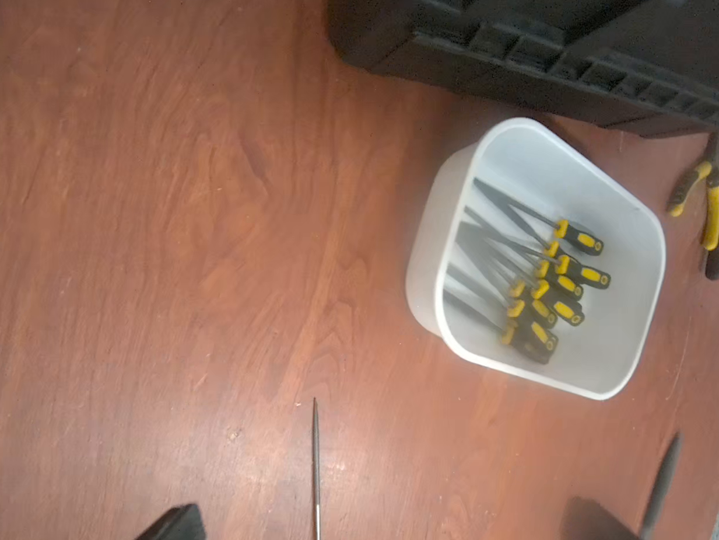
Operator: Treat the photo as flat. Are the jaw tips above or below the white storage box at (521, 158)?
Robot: below
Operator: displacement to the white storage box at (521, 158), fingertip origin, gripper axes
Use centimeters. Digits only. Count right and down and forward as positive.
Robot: (+11, -4, +27)
